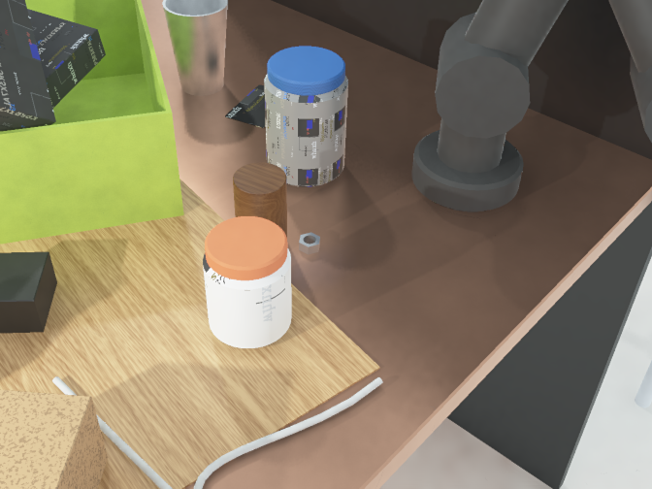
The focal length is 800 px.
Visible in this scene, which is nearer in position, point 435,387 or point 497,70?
point 435,387

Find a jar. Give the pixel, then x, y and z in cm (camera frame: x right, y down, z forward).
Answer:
(306, 114), at (-2.0, -12.8, 78.7)

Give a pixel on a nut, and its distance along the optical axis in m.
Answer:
(309, 243), 0.783 m

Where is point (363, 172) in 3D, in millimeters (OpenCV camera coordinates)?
(41, -79, 876)

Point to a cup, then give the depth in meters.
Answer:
(198, 43), 0.935 meters

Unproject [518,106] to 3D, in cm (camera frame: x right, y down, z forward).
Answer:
(18.0, -12.9, 74.6)

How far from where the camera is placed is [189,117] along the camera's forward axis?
95.1 cm

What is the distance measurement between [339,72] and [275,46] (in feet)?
1.099

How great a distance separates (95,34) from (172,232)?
22.9 cm

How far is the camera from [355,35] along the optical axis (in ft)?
3.685

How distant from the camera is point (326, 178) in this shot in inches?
33.29

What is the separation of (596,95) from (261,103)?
39.5cm

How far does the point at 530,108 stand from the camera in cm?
98.5

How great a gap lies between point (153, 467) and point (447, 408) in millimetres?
237

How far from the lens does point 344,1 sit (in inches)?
43.53

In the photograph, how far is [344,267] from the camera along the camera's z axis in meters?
0.759

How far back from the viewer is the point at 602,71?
89.7 cm

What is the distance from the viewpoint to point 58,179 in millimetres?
741
